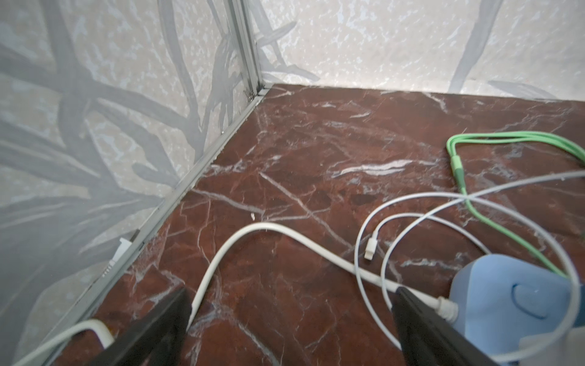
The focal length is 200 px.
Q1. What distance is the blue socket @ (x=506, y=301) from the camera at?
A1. 12.7 centimetres.

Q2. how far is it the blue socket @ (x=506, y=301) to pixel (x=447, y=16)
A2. 36.4 centimetres.

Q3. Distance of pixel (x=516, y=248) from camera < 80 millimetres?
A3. No.

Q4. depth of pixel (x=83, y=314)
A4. 18.5 centimetres.

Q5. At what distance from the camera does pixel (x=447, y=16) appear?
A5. 30.6 centimetres.

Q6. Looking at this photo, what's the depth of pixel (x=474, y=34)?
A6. 30.8 centimetres.

